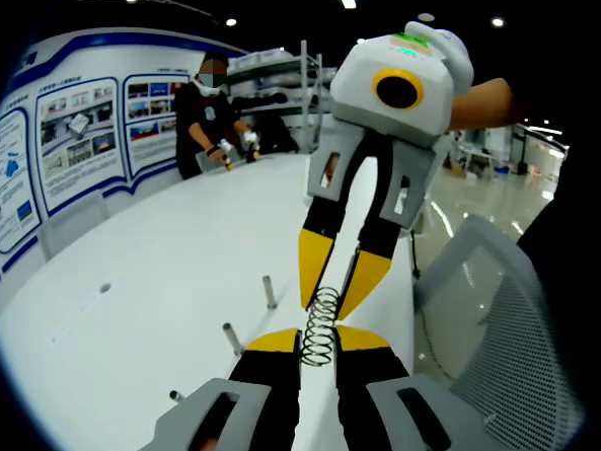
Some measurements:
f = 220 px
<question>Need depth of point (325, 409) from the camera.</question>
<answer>166 mm</answer>
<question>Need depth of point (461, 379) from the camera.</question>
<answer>151 mm</answer>
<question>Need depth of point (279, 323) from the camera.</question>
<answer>284 mm</answer>
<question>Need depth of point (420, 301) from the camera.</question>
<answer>301 mm</answer>
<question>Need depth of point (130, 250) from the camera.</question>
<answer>469 mm</answer>
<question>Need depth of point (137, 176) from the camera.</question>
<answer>1744 mm</answer>
